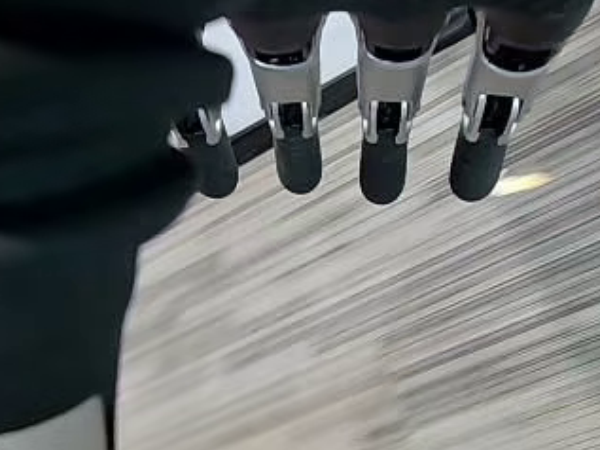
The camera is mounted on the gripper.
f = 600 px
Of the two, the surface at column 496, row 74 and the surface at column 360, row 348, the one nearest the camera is the surface at column 496, row 74.
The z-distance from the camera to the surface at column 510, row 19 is 97 millimeters.
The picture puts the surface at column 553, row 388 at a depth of 625 millimeters.
